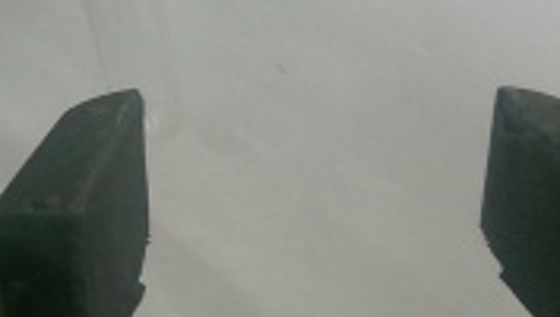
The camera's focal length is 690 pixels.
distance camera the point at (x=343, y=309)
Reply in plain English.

From the lens, the point at (x=343, y=309) is about 174 mm away.

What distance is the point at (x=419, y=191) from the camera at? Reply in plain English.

From the viewpoint of this photo, the point at (x=419, y=191) is 191 mm away.

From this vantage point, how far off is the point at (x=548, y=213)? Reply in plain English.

The z-distance from the camera to the point at (x=548, y=213) is 87 mm.

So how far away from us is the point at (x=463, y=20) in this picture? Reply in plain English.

The z-distance from the camera to the point at (x=463, y=20) is 223 mm.

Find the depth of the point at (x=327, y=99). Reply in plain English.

From where the picture was taken, the point at (x=327, y=99) is about 209 mm away.

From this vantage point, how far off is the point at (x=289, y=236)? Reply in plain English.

The z-distance from the camera to the point at (x=289, y=236) is 185 mm.

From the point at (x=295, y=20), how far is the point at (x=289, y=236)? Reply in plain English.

The straight-line distance between the point at (x=295, y=20) and the point at (x=289, y=236) is 77 mm.

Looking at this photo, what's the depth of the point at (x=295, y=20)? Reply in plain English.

From the lens, the point at (x=295, y=20) is about 225 mm away.

